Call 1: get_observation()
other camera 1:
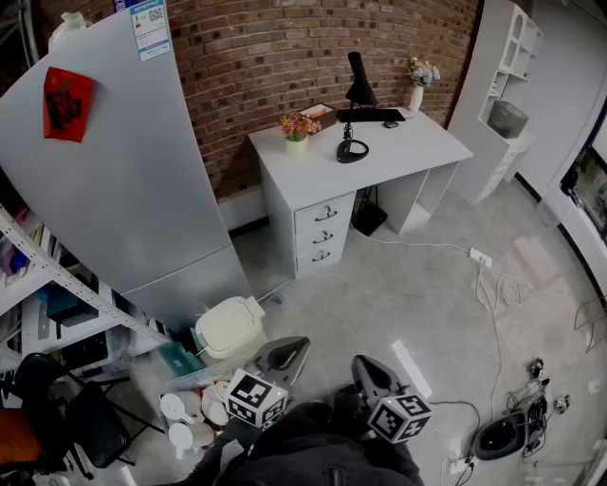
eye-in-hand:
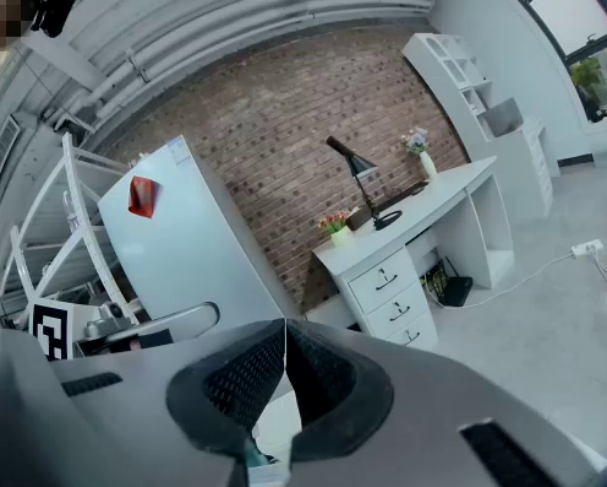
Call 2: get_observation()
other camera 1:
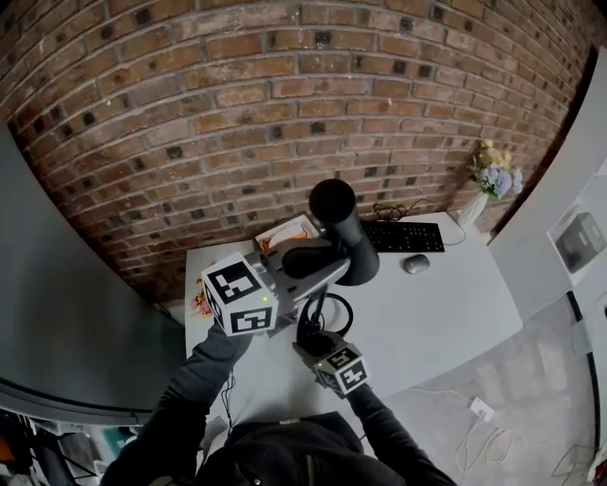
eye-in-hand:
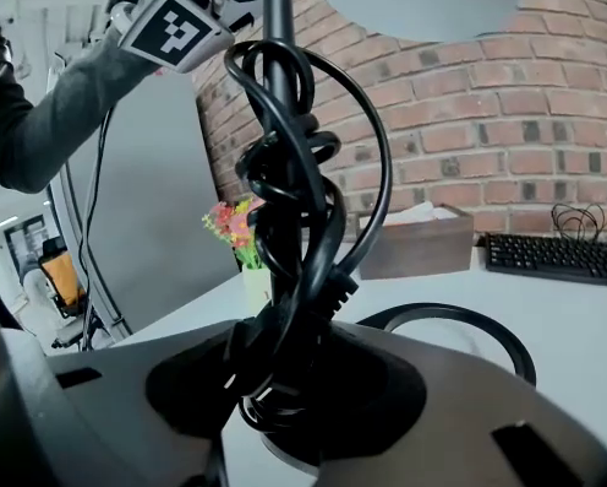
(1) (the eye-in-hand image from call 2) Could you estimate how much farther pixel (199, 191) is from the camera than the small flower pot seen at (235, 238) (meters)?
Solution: Looks like 0.396 meters.
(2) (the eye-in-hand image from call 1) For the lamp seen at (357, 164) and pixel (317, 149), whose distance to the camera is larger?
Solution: pixel (317, 149)
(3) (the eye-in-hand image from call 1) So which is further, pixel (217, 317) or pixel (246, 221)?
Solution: Pixel (246, 221) is farther.
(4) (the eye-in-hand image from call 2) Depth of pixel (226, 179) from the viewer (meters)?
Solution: I'd say 0.711 meters.
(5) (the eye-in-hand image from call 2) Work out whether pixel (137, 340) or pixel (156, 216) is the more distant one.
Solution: Looks like pixel (156, 216).
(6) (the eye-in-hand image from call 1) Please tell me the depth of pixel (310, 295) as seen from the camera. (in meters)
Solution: I'd say 1.330 meters.
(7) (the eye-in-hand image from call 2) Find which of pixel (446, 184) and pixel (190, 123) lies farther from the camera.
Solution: The more distant is pixel (190, 123).
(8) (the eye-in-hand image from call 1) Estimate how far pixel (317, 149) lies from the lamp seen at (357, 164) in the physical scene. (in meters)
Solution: That's roughly 0.500 meters.
